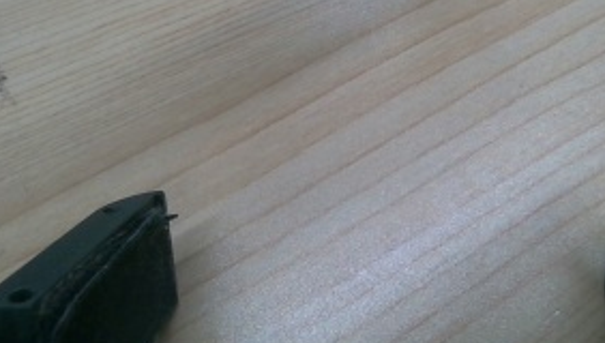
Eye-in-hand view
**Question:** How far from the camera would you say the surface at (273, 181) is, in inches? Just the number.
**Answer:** 4.4

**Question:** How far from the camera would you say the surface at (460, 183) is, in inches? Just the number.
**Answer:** 4.2

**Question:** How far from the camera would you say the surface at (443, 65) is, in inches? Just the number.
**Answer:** 4.8

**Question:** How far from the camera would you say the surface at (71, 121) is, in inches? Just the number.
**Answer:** 4.9

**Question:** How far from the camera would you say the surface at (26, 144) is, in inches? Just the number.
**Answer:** 4.8

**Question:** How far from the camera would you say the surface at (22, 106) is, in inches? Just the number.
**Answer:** 5.0

